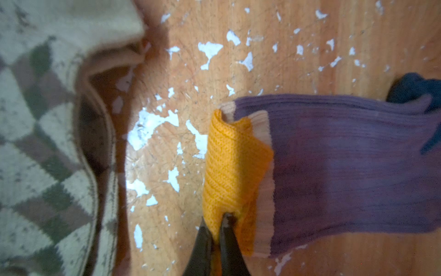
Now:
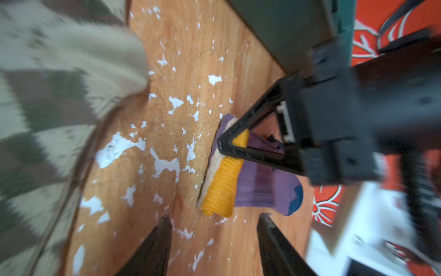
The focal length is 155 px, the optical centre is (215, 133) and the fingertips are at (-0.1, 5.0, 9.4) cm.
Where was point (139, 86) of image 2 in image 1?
[124, 34]
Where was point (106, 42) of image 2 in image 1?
out of view
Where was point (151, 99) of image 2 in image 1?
[173, 56]
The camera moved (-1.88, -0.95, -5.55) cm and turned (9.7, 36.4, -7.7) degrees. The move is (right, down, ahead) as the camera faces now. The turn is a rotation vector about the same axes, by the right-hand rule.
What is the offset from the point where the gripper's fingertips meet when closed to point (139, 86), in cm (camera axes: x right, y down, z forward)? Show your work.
Same point in image 1: (124, 34)
Lens distortion: small
Without the rotation = (124, 34) rotated by (-9.7, -36.4, 7.7) degrees = (-58, -31)
Shift in x = -58 - 139 = -197 px
Pixels from centre = -58 - 215 = -273 px
Depth = (focal length × move right - pixels from centre × move ahead) / shift = (155 × (-1.88) - (-273) × (-5.55)) / (-197) = (-291.4 - 1515.15) / (-197) = -1806.55 / (-197) = 9.2 cm
Right of the camera ≈ -4.5 cm
Down from the camera ≈ -2.6 cm
From the fingertips = (right, down, depth) - fingertips = (-4.5, -2.6, 9.2) - (-0.1, 5.0, 9.4) = (-4.4, -7.6, -0.2) cm
Between the fingers? no
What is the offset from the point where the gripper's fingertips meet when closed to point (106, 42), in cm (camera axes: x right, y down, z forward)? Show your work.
Same point in image 1: out of view, so can't triangulate
Depth ≈ 8.0 cm
Right of the camera ≈ -5.6 cm
Down from the camera ≈ -4.4 cm
From the fingertips = (right, down, depth) - fingertips = (-5.6, -4.4, 8.0) - (-0.1, 5.0, 9.4) = (-5.5, -9.4, -1.4) cm
Between the fingers? no
